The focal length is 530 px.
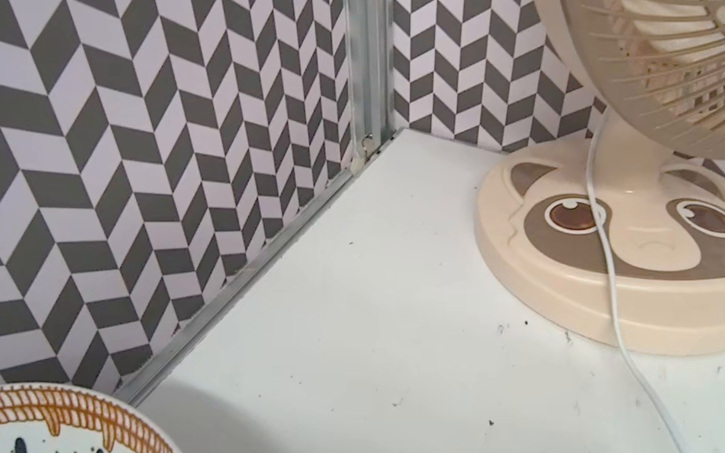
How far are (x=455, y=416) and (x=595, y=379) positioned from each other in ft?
0.276

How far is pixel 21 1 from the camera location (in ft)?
0.809

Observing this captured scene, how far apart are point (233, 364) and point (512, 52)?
0.338 metres

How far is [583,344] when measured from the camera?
1.002 feet

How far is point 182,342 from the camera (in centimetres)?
35.4

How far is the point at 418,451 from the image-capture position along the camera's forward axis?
0.839 ft

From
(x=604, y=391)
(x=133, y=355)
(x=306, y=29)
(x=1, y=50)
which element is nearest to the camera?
(x=1, y=50)

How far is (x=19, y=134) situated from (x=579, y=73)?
272 millimetres

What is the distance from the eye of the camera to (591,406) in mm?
273

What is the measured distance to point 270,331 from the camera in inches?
12.79

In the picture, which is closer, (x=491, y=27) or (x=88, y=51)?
(x=88, y=51)

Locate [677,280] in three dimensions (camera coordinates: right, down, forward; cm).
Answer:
(18.7, 3.0, 29.9)

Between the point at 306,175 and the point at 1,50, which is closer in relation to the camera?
the point at 1,50

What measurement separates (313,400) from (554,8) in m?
0.221

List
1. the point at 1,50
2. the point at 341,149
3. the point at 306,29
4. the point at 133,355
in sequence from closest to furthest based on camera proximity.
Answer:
1. the point at 1,50
2. the point at 133,355
3. the point at 306,29
4. the point at 341,149

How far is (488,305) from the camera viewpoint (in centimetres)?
33.1

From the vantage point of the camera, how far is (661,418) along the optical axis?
0.873 feet

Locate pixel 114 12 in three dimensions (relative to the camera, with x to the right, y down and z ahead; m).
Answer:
(-0.128, -0.105, 0.285)

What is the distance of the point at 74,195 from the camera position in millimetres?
290

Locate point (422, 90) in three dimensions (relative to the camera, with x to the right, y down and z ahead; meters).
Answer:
(0.063, -0.126, 0.520)

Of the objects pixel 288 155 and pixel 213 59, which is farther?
pixel 288 155

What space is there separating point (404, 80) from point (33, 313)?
366 millimetres

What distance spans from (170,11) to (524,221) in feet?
0.845
